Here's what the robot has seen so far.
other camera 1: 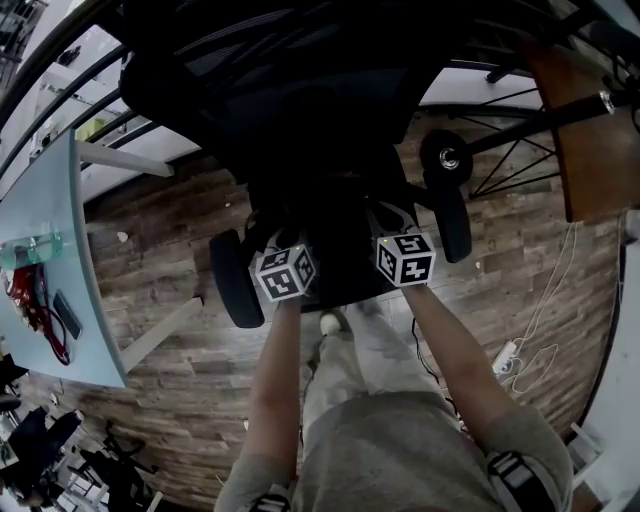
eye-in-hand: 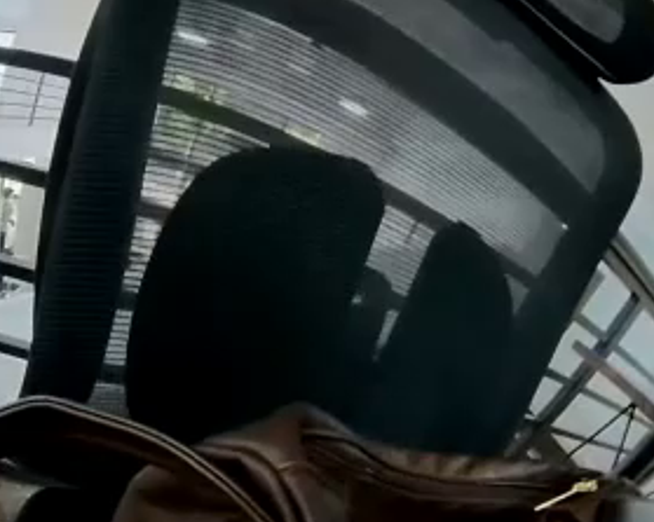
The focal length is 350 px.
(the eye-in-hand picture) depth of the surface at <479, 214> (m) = 0.286
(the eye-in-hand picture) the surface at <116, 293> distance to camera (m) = 0.179
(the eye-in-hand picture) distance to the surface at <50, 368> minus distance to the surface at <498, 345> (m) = -0.146
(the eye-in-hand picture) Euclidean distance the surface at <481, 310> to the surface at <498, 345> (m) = 0.044
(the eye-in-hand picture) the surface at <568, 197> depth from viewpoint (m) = 0.331
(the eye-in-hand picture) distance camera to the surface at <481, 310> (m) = 0.292
